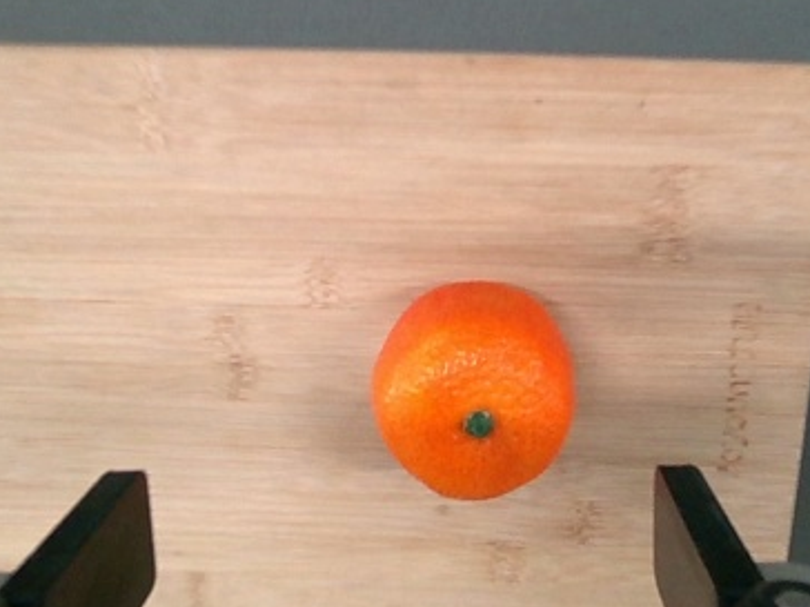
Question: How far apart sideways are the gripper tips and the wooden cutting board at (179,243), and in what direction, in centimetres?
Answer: My estimate is 9 centimetres to the left.

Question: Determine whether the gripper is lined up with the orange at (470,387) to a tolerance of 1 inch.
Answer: yep

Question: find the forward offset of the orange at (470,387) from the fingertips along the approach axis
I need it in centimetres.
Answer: Looks like 10 centimetres.

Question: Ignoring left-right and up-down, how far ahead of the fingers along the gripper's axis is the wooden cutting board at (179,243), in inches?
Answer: Roughly 6 inches.

